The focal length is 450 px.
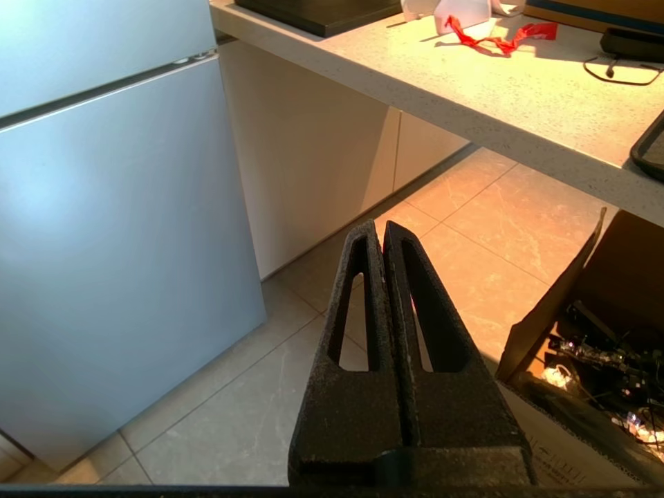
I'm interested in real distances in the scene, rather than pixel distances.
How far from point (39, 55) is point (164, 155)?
0.243m

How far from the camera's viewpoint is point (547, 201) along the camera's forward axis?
1.655 meters

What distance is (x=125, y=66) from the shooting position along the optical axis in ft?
2.257

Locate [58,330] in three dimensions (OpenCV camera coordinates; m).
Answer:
(-0.504, 0.151, 0.826)

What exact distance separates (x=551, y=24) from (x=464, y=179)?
1.120 m

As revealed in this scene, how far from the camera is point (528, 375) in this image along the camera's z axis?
1.109m

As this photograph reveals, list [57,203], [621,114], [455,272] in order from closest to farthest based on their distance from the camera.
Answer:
[621,114] → [57,203] → [455,272]

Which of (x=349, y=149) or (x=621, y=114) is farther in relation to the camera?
(x=349, y=149)

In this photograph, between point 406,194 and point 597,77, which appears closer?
point 597,77

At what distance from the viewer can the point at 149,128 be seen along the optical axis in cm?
76.4

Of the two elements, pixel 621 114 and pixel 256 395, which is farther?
pixel 256 395

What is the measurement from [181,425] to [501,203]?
51.45 inches

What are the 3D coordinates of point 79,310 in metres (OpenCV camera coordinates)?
(-0.474, 0.116, 0.840)

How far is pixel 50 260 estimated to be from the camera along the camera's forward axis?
0.753 meters

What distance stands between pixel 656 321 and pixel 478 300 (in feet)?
1.485

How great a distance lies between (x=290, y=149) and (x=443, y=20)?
546 millimetres

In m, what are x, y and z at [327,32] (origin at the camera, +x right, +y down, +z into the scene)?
(-0.006, -0.332, 0.678)

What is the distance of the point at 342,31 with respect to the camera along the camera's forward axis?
2.296 feet

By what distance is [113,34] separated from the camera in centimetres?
65.5

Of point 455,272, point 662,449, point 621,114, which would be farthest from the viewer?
point 455,272

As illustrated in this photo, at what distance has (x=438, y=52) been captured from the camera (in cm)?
63.6

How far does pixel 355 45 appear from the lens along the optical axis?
0.656 m

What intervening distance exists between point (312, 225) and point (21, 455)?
91.1cm
